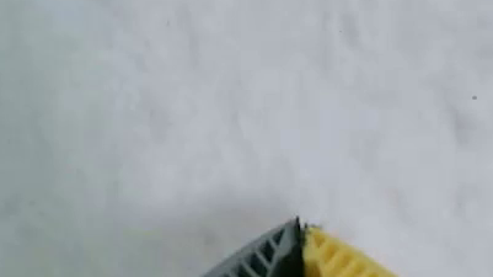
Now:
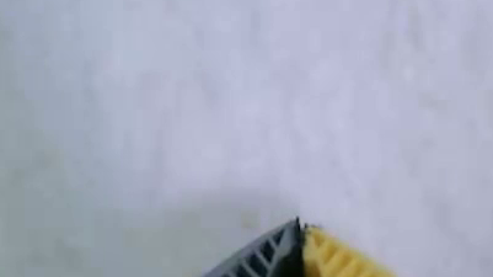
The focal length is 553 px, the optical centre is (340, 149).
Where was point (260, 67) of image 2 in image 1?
[204, 83]
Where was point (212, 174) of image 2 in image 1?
[171, 193]
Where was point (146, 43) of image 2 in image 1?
[93, 75]
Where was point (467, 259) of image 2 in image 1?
[426, 242]
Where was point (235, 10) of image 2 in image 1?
[174, 31]
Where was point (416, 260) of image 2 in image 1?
[377, 250]
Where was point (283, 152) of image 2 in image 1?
[237, 162]
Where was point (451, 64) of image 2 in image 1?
[389, 55]
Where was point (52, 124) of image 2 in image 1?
[14, 166]
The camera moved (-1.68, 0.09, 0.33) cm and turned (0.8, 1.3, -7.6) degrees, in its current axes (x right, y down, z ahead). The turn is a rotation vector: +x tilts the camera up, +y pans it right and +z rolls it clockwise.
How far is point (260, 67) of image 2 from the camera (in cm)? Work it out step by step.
Same point in image 1: (204, 83)
Lens distortion: small
Without the rotation = (204, 83) rotated by (-0.8, -1.3, 7.6) degrees = (200, 72)
Shift in x = 200 − 260 = -60 px
Pixels from centre = 200 − 340 = -140 px
Depth = (focal length × move right − pixels from centre × move ahead) / shift = (553 × (-1.68) − (-140) × 0.33) / (-60) = (-929.04 − (-46.2)) / (-60) = -882.84 / (-60) = 14.7 cm
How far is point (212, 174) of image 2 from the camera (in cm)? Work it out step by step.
Same point in image 1: (171, 193)
Lens distortion: small
Without the rotation = (171, 193) rotated by (-0.8, -1.3, 7.6) degrees = (152, 177)
Shift in x = 152 − 212 = -60 px
Pixels from centre = 152 − 340 = -188 px
Depth = (focal length × move right − pixels from centre × move ahead) / shift = (553 × (-1.68) − (-188) × 0.33) / (-60) = (-929.04 − (-62.04)) / (-60) = -867 / (-60) = 14.4 cm
